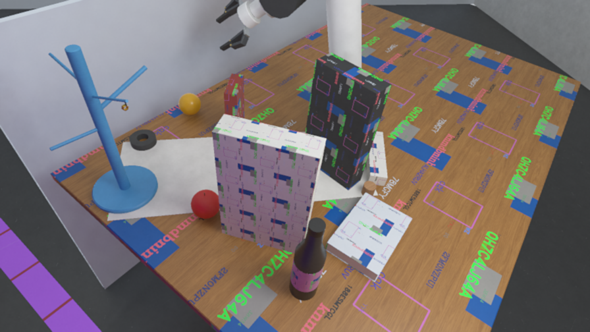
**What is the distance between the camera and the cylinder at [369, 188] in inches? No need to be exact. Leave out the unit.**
37

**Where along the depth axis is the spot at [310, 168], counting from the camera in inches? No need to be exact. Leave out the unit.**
25

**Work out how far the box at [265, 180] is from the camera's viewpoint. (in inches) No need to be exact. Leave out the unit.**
27

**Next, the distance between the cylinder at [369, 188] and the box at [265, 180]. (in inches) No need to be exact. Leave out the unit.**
14

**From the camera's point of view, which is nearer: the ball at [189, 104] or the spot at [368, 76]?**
spot at [368, 76]

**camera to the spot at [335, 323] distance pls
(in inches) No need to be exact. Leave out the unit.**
29

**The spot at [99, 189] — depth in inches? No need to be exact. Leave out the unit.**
35

